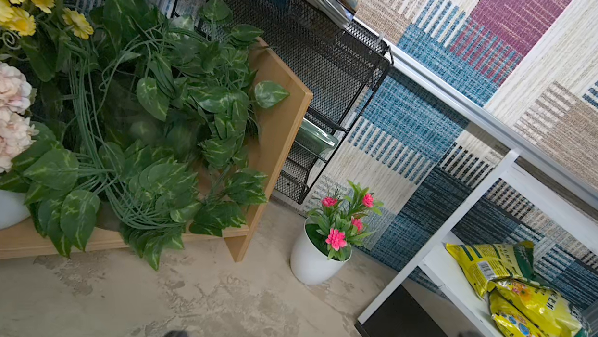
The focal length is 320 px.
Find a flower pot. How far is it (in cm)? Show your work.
Location: (313, 269)
Endpoints: (292, 248), (331, 276)
Apparent size = √((331 - 292)² + (276 - 248)²) = 48 px
Physical size ≈ 8.2 cm
Distance = focal length × physical size / apparent size = 320 × 8.2 / 48 = 54.7 cm
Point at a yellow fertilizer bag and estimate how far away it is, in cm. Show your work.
Location: (490, 263)
Endpoints: (462, 271), (532, 269)
Apparent size = √((532 - 462)² + (271 - 269)²) = 70 px
Physical size ≈ 11.5 cm
Distance = focal length × physical size / apparent size = 320 × 11.5 / 70 = 52.6 cm
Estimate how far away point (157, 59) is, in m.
0.31
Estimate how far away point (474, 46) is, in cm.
60.3
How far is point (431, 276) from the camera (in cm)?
48.9
